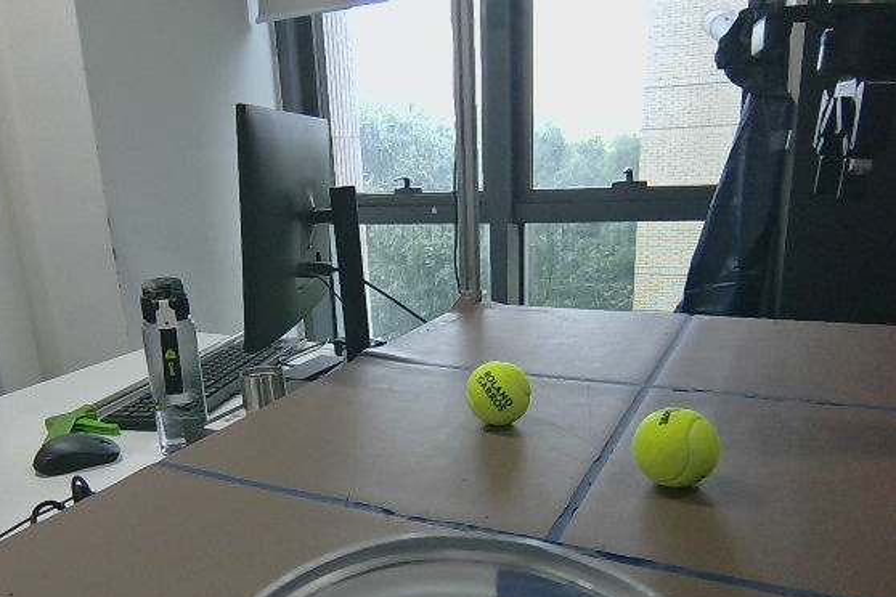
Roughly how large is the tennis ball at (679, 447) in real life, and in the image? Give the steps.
Actual span ≈ 6.8 cm
Edge pixels: (633, 447), (720, 447)
Span in the image = 720 − 633 = 87 px
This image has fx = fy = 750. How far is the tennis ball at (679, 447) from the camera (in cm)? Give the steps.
Distance from the camera = focal length × actual span / span in the image = 750 × 6.8 / 87 = 58.6 cm
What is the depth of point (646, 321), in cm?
120.4
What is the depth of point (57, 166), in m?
2.197
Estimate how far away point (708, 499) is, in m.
0.610
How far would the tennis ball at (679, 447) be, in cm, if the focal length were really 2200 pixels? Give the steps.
Distance from the camera = focal length × actual span / span in the image = 2200 × 6.8 / 87 = 172.0 cm
